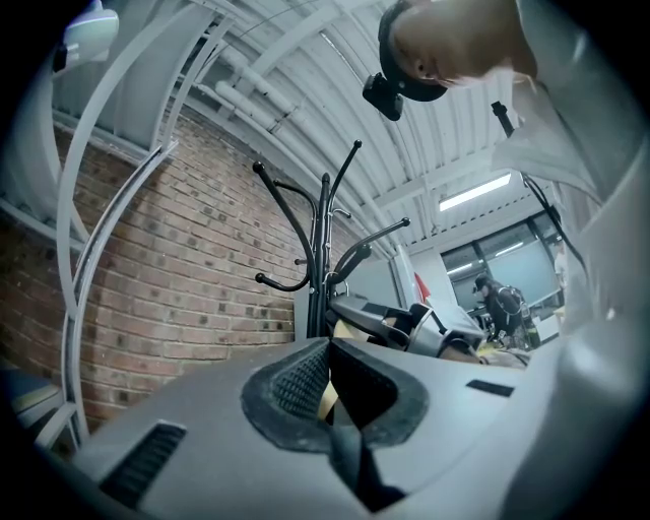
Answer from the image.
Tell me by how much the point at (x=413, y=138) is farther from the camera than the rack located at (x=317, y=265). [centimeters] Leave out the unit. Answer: 98.2
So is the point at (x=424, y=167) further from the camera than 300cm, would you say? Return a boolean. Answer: false
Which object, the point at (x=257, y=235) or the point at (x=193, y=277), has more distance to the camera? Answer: point at (x=257, y=235)
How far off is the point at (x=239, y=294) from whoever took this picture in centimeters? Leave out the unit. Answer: 62.7
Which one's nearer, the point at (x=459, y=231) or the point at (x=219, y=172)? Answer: point at (x=219, y=172)
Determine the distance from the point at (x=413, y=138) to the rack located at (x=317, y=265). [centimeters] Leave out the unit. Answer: 194.0
